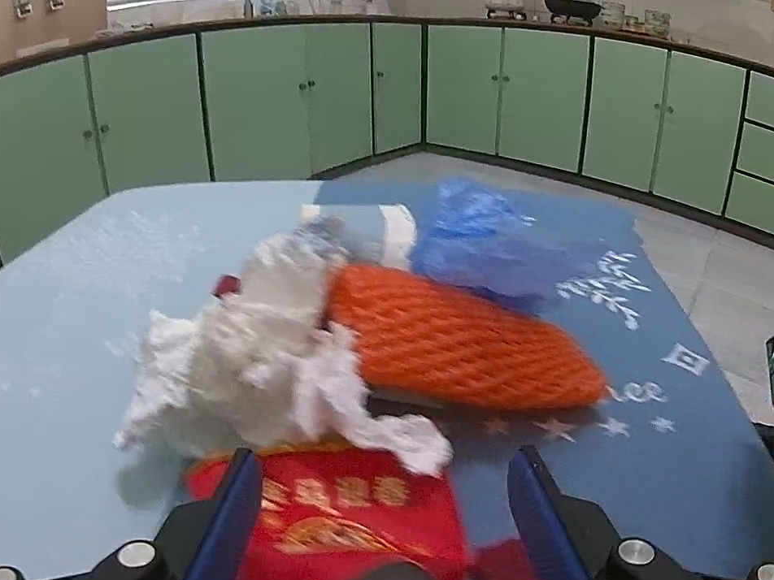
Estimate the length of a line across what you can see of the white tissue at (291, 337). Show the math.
Actual size ≈ 8.3 cm
Endpoints: (283, 442), (299, 234)
Size in pixels = √((299 - 283)² + (442 - 234)²) = 209 px
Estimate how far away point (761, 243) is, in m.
1.71
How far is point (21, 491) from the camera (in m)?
0.18
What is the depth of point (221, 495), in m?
0.09
